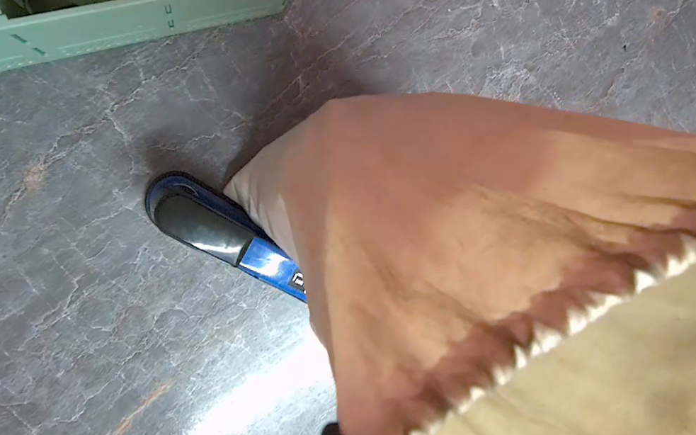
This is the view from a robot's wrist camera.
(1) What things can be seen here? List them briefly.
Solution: Brownish cloth, blue and black object, green container edge, grey surface
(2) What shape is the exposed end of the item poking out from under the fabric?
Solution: Its exposed end is rounded.
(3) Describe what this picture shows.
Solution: A brownish cloth with a gathered edge partly covers a blue and black object on a grey veined surface, with part of a pale green container in the top corner.
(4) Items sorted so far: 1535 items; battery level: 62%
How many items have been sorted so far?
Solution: 1535 items have been sorted so far.
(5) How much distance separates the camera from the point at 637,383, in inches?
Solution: 5.8
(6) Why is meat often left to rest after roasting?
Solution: Resting lets the juices settle so that less of them run out when the meat is cut.
